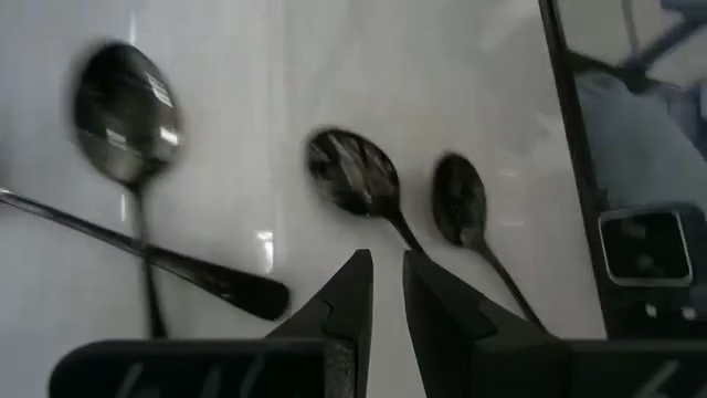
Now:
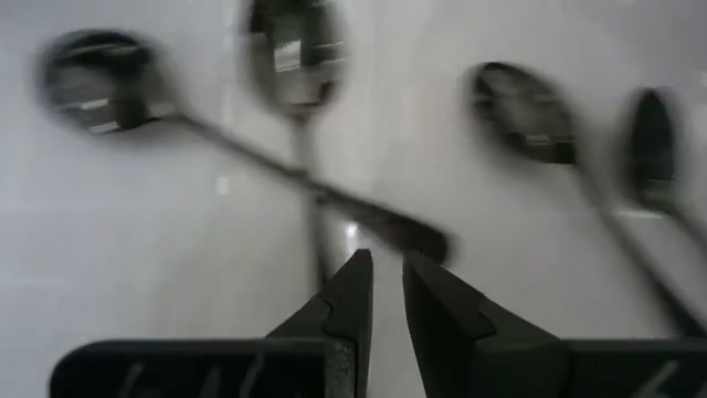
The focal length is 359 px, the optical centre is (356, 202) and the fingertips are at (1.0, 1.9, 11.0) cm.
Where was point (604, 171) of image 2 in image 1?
[420, 222]
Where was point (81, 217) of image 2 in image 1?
out of view
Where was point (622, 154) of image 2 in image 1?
[436, 205]
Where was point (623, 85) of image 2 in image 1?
[432, 148]
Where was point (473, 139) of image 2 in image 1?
[306, 199]
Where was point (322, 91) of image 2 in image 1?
[155, 161]
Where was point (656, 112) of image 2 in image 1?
[460, 170]
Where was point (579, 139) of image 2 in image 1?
[400, 194]
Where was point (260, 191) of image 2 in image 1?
[90, 257]
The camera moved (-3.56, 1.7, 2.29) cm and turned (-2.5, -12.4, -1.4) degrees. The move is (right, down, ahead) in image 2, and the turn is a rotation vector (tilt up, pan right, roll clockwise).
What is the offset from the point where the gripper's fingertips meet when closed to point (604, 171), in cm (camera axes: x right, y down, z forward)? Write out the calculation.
In image 1: (420, 222)
Lens distortion: small
Corrected for the turn = (420, 222) rotated by (2.5, 12.4, 1.4) degrees = (504, 210)
Shift in x = 504 - 604 = -100 px
Pixels from centre = 504 - 356 = 148 px
Depth = (focal length · move right - pixels from centre · move ahead) / shift = (359 · (-3.56) - 148 · 2.29) / (-100) = (-1278.04 - 338.92) / (-100) = -1616.96 / (-100) = 16.2 cm
Right of the camera = (x - centre x) · depth / focal length = (604 - 356) · 16.2 / 359 = 11.2 cm
Down from the camera = (y - centre y) · depth / focal length = (171 - 202) · 16.2 / 359 = -1.4 cm
From the fingertips = (right, down, depth) - fingertips = (11.2, -1.4, 16.2) - (1.0, 1.9, 11.0) = (10.2, -3.3, 5.2) cm
Would closing now pinch that exact spot? no
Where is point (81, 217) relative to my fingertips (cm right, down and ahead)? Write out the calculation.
In image 1: out of view, so can't triangulate
Depth ≈ 12.4 cm
Right of the camera ≈ -9.7 cm
Down from the camera ≈ 0.5 cm
From the fingertips = (right, down, depth) - fingertips = (-9.7, 0.5, 12.4) - (1.0, 1.9, 11.0) = (-10.7, -1.4, 1.4) cm
Would closing now pinch that exact spot? no
